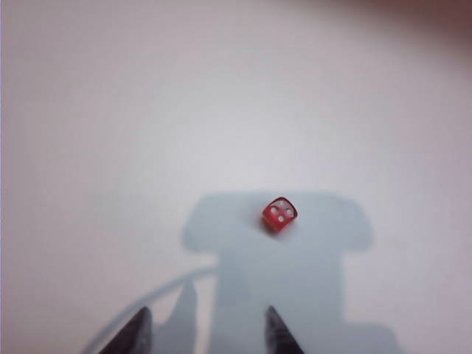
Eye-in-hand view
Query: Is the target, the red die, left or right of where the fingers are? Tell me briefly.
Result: The answer is right.
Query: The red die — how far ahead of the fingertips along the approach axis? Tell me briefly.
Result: It's 56 mm.
